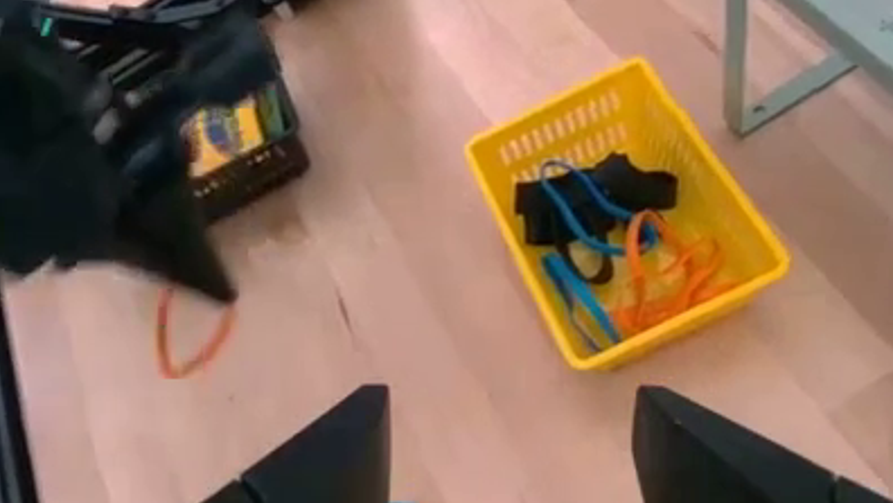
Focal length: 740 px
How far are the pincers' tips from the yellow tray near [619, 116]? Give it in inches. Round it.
14
